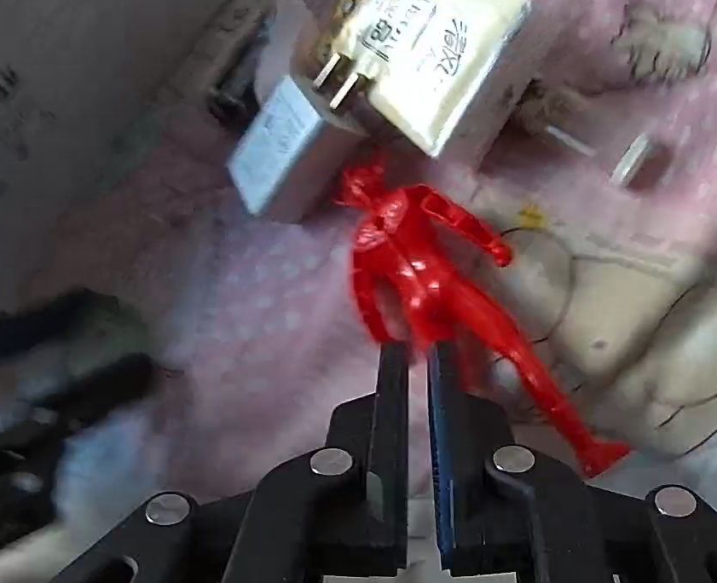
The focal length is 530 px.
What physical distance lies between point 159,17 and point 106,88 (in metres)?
0.043

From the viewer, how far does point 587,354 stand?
0.437 feet

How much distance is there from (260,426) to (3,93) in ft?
0.588

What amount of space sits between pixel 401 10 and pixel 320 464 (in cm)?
13.3

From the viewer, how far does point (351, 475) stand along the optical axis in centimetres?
8.0

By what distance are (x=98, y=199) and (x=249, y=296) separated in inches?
4.63

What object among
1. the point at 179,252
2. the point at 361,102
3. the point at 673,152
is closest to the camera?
the point at 673,152

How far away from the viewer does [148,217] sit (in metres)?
0.220

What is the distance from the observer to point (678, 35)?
140 millimetres

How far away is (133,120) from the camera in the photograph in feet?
0.807

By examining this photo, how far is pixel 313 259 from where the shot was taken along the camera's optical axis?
178mm

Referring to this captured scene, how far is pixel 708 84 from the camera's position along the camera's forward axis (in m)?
0.133

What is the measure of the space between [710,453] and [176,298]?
0.190m

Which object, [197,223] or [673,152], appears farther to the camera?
[197,223]

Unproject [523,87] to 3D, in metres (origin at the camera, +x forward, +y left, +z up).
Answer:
(0.141, -0.048, 0.059)

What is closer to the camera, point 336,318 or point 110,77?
point 336,318

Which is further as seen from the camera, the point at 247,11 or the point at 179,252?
the point at 247,11

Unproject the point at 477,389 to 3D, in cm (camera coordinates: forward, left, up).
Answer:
(14.3, -3.3, -2.8)

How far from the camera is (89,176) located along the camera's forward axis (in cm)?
24.3

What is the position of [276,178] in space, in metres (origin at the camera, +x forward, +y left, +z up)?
(0.165, 0.027, 0.036)

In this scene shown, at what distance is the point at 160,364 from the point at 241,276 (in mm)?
50

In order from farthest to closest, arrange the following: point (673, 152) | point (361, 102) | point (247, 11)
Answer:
point (247, 11), point (361, 102), point (673, 152)

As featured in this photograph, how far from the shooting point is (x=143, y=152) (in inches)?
9.23
